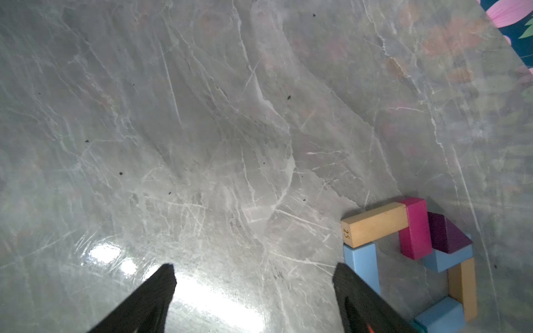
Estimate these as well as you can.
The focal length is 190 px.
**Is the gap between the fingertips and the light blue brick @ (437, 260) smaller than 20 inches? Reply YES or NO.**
YES

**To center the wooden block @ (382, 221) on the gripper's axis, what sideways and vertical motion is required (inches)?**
The sideways and vertical offset from the gripper's axis to the wooden block @ (382, 221) is 5.2 inches right and 2.0 inches down.

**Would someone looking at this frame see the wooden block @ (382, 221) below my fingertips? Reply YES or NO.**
NO.

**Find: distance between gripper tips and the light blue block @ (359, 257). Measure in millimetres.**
About 149 millimetres.

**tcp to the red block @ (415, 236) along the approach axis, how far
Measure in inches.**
About 3.7 inches along the axis.

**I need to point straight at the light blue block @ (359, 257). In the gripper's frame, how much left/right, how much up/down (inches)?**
Move the gripper 4.1 inches right and 3.1 inches down.

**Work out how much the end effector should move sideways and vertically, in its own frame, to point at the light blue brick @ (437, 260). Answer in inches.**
In the gripper frame, pointing the fingers straight at the light blue brick @ (437, 260) calls for a shift of 8.3 inches right and 4.1 inches down.

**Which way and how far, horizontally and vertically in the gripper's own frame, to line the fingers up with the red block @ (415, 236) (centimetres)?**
The alignment correction needed for the red block @ (415, 236) in the tool frame is 17.8 centimetres right and 7.3 centimetres down.

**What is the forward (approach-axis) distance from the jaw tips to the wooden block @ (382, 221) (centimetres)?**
9.2 centimetres.

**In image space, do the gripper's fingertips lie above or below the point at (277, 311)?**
The gripper's fingertips appear above the point at (277, 311) in the photo.

